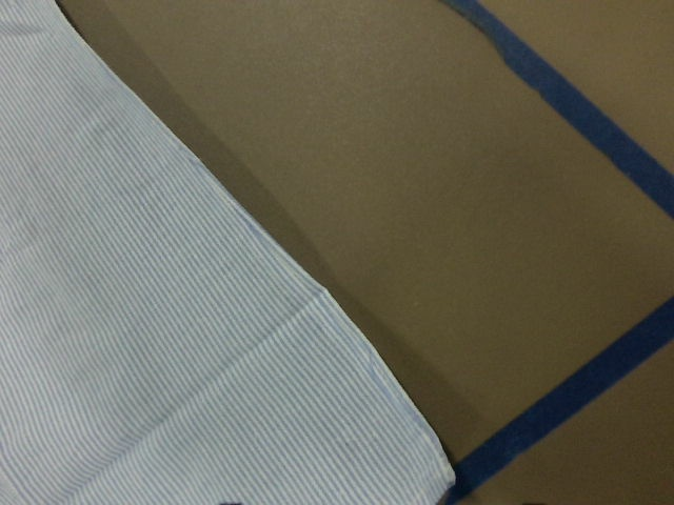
Tell me which of pixel <183, 123> and pixel <456, 422> is more distant from the lens. pixel <183, 123>
Tell me which of pixel <186, 418> and pixel <513, 360> is more distant from the lens. pixel <186, 418>
What's the distance to pixel <297, 236> from the camera position in cm? 19.7 cm
Tell me the distance between pixel <339, 346> and pixel <183, 123>. I need it in cm. 12.1 cm
How far apart, point to point, are pixel <297, 236> and pixel <456, 422> in cm? 9.2 cm
I want to know how far pixel <414, 307> is from the camera. I need it in cm. 18.1 cm
Less than 8 cm between the lens and pixel <339, 346>? (Y/N) N
how far away is pixel <186, 418> from pixel <414, 307>
I need it in cm. 10.3 cm
